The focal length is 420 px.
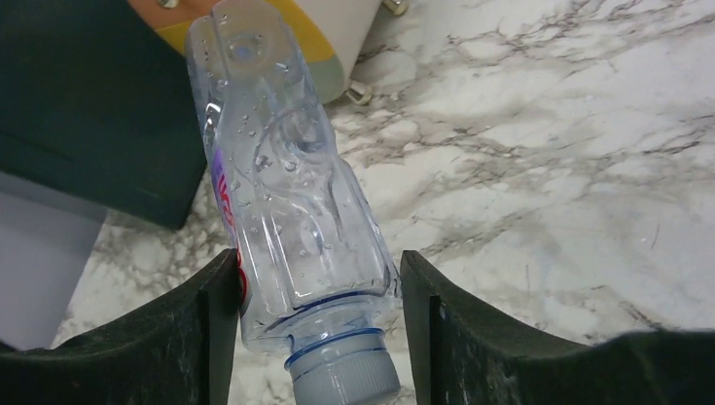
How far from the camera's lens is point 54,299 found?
0.73 metres

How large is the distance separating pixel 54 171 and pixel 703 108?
594 millimetres

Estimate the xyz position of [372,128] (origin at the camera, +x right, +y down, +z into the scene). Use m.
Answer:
(0.015, -0.081, 0.461)

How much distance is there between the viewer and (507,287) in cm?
31.5

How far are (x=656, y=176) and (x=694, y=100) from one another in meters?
0.06

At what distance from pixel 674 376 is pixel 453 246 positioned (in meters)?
0.32

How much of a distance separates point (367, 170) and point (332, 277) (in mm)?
323

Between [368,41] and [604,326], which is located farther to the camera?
[368,41]

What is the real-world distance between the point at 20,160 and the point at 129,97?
144 mm

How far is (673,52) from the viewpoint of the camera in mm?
315

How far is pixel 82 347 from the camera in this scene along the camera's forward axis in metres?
0.07

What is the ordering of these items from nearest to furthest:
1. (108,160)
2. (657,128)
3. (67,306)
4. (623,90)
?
(657,128)
(623,90)
(108,160)
(67,306)

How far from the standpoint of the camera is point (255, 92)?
0.503 feet

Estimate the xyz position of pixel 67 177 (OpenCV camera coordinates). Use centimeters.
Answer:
(-33.0, -2.8, 46.4)

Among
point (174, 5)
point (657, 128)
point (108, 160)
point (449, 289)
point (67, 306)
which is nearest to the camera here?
point (449, 289)

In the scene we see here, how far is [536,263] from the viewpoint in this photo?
310 mm

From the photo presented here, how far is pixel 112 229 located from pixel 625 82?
769 millimetres

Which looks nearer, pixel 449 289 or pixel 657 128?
pixel 449 289

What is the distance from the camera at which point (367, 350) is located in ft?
0.39

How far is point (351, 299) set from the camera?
12.1cm

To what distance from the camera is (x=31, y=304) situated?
702 millimetres

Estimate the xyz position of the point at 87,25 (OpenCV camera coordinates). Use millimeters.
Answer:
(-314, -205, 474)
